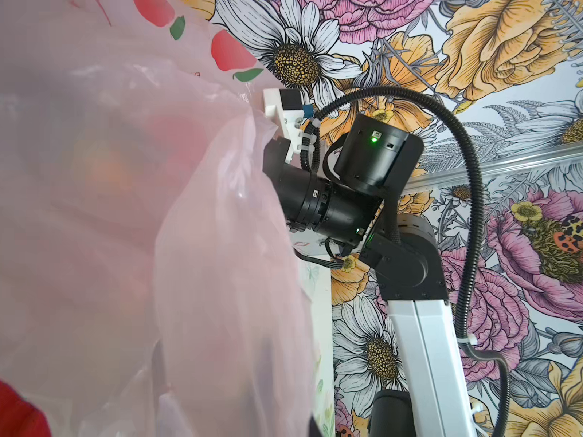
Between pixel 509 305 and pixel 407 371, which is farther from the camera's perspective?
pixel 509 305

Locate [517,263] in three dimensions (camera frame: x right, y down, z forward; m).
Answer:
(0.608, 0.111, 0.715)

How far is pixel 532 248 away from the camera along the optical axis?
0.710 m

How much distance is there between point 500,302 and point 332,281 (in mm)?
469

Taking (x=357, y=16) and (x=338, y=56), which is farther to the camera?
(x=338, y=56)

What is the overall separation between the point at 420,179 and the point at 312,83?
21.22 inches

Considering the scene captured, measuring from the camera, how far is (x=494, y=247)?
748 millimetres

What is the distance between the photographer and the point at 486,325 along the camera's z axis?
2.315 feet

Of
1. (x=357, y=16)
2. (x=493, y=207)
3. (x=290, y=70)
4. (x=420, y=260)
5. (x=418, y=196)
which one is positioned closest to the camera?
(x=420, y=260)

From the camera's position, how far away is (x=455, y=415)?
0.894 feet

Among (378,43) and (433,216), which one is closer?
(378,43)

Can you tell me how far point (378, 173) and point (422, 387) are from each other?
21.8 centimetres

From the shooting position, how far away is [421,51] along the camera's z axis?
48.0 centimetres

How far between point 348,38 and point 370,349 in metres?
0.799

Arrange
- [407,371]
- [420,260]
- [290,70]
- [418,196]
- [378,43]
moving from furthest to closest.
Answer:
[418,196], [290,70], [378,43], [407,371], [420,260]

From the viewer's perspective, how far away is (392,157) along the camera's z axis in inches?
9.71

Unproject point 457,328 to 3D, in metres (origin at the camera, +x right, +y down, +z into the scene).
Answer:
(0.172, 0.106, 0.272)

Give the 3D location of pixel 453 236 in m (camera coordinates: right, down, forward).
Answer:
(0.500, 0.049, 0.803)

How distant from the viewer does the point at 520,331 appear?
672mm

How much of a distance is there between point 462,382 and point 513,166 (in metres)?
0.757

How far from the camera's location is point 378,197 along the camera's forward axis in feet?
0.861

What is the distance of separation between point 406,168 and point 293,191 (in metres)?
0.113

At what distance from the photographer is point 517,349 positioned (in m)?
0.666
